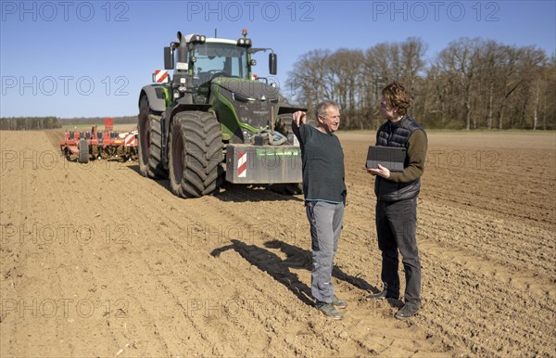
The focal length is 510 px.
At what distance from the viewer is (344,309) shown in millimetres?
4312

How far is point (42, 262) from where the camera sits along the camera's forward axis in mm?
5527

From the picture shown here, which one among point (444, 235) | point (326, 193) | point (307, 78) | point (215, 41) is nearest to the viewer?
point (326, 193)

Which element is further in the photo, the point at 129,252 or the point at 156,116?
the point at 156,116

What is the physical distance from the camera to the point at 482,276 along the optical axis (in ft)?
16.4

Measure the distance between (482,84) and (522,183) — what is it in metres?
44.7

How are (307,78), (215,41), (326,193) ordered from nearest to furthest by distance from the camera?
(326,193) < (215,41) < (307,78)

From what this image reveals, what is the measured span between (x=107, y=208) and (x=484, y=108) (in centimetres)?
4944

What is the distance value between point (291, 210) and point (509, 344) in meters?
4.92

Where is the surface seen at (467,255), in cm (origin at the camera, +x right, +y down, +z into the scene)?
(213, 86, 576)

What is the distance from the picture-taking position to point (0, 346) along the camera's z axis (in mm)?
3656

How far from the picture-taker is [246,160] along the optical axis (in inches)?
321

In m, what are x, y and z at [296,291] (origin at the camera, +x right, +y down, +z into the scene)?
(0.17, 1.03, 4.71)

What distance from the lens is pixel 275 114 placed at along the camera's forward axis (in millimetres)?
9320

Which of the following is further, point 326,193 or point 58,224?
point 58,224

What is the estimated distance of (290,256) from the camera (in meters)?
5.86

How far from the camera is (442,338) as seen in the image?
372 centimetres

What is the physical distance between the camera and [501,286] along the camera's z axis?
4754 mm

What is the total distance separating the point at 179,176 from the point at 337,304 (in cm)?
585

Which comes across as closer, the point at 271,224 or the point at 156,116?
the point at 271,224

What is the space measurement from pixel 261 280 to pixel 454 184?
294 inches

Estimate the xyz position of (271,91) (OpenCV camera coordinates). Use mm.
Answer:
(-112, -1630, 9547)

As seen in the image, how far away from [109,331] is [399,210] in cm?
243
